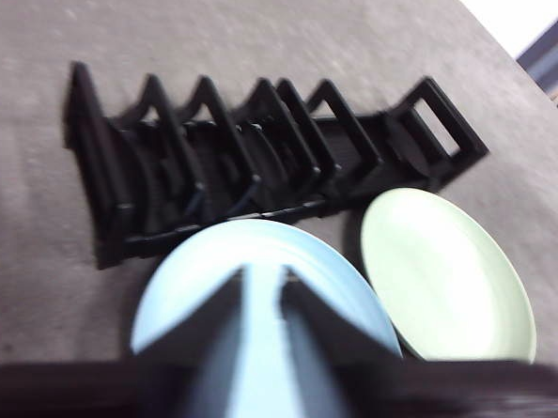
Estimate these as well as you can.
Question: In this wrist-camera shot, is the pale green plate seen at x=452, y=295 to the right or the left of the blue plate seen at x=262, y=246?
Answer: Right.

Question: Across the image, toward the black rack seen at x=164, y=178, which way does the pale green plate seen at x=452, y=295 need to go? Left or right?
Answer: Left.

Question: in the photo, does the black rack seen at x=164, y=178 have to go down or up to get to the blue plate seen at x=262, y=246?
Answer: Down.

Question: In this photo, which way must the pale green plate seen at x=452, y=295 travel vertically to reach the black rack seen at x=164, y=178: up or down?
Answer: Up.

